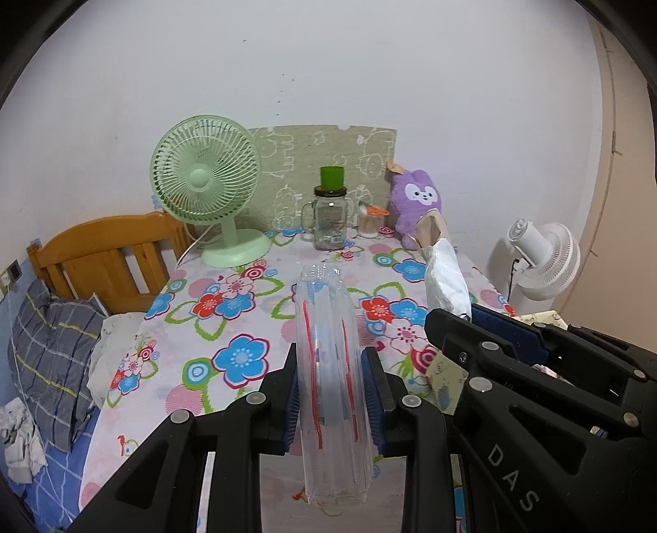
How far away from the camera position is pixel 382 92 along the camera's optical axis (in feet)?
1.59

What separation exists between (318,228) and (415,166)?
333mm

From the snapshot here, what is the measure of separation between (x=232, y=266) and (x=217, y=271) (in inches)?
1.39

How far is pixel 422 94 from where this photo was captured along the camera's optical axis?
486 mm

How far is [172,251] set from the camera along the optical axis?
0.65 meters

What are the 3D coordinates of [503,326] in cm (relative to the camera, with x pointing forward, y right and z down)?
(10.3, 8.5, 2.0)

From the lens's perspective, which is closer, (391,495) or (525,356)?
(525,356)

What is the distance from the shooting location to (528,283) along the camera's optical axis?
0.64 m

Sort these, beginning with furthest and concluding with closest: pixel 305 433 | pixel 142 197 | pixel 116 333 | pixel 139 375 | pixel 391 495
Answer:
pixel 142 197 → pixel 116 333 → pixel 139 375 → pixel 391 495 → pixel 305 433

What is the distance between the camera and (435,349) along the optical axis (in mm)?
335

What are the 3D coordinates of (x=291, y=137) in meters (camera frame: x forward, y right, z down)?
(0.538, -0.097, -0.366)

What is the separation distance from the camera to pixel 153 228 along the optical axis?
1.876 ft

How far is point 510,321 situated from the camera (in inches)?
3.95

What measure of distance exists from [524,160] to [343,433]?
3.162ft

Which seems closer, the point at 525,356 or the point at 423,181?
the point at 525,356

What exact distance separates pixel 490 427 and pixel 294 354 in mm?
79

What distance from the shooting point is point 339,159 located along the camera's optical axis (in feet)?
1.92

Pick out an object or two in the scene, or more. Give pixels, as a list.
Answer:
- bed (61, 320)
